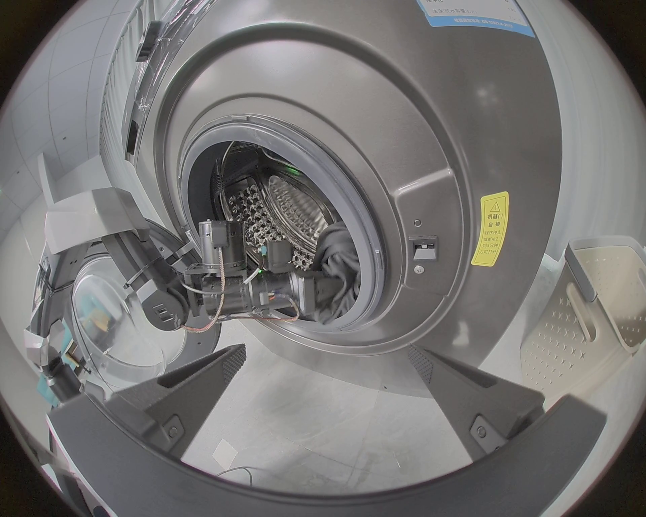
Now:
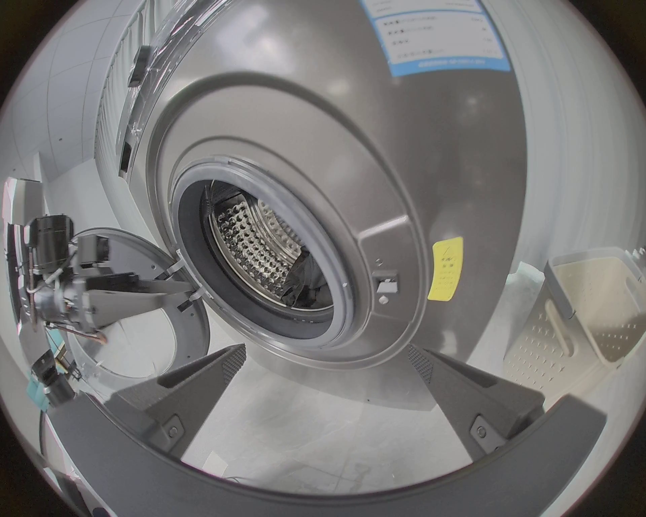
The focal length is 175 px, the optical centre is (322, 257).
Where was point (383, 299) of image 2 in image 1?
[418, 268]
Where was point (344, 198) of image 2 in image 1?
[381, 149]
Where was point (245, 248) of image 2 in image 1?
[257, 232]
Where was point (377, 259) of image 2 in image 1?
[415, 219]
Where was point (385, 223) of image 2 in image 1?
[426, 177]
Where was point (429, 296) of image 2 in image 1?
[472, 260]
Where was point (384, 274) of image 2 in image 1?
[422, 238]
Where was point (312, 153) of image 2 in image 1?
[345, 101]
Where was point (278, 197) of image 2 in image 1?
[304, 152]
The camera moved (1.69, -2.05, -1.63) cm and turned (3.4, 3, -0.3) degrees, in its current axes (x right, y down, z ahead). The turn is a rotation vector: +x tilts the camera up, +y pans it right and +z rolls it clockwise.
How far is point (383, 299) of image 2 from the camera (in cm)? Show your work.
Same point in image 1: (418, 268)
Lens distortion: too large to triangulate
Depth by eye ~ 15.5 cm
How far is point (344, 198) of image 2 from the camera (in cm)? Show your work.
Same point in image 1: (381, 149)
Lens distortion: too large to triangulate
Depth by eye ~ 11.8 cm
